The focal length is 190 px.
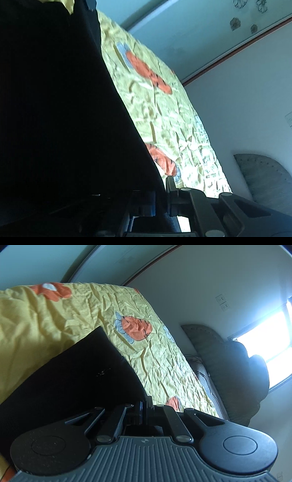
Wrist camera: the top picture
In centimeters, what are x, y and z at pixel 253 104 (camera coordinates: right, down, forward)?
(84.1, -13.2, 130.9)

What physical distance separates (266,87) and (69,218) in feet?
5.217

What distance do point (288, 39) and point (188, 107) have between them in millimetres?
1388

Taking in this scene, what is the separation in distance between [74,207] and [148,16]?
38.65 inches

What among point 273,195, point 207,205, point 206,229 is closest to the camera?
point 206,229

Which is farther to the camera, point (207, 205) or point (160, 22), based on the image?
point (160, 22)

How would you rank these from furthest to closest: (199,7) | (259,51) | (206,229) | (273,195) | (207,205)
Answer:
(259,51)
(273,195)
(199,7)
(207,205)
(206,229)

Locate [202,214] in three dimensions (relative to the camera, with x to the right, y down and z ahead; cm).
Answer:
(2.2, 3.8, 6.6)

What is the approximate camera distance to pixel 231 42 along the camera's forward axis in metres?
1.243

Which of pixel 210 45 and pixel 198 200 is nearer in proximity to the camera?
pixel 198 200

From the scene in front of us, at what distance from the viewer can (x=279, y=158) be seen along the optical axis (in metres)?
1.100

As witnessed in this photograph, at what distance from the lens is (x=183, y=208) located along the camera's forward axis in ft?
0.294

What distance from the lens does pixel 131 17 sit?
88.1cm

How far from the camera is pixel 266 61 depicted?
4.238 ft

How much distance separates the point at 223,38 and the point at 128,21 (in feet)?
2.311

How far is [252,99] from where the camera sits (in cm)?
131.5

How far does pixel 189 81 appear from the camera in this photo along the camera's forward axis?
1.594 metres

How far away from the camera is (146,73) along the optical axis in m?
0.469

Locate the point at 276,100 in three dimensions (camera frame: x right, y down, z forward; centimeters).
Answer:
(101.1, -16.9, 120.7)

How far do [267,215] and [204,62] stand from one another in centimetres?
148.1

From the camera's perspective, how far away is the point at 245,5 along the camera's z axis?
3.053 feet

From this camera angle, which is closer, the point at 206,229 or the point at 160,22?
the point at 206,229

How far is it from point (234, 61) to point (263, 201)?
3.843 ft
